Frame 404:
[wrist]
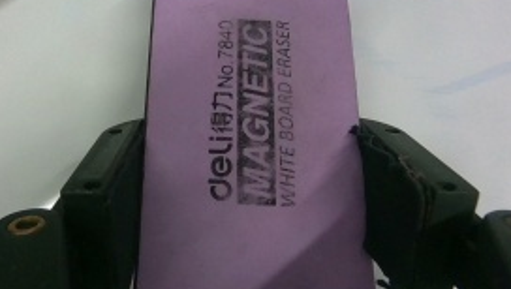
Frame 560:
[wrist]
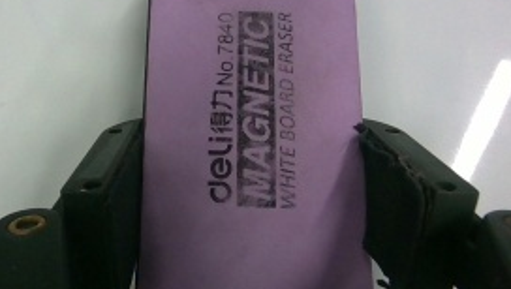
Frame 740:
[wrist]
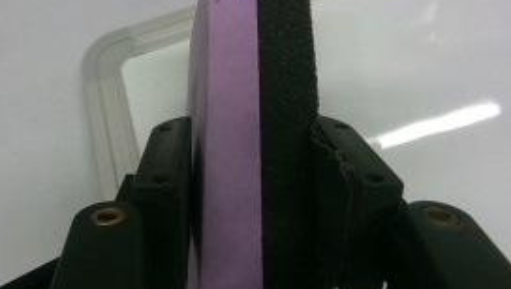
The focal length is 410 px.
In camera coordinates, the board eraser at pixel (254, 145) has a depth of 88mm.
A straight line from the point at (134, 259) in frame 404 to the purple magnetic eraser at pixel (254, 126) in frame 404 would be 35mm long.
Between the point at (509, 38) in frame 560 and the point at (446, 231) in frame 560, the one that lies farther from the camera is the point at (509, 38) in frame 560.
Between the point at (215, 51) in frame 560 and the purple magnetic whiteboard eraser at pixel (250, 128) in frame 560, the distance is 18mm.
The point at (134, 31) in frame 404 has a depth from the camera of 132mm.
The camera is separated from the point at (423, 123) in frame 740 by 155mm.
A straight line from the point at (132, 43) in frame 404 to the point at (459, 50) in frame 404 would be 105mm long.
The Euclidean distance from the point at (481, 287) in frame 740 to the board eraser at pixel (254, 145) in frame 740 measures 46mm.
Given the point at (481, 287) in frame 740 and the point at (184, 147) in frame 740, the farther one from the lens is the point at (184, 147) in frame 740.
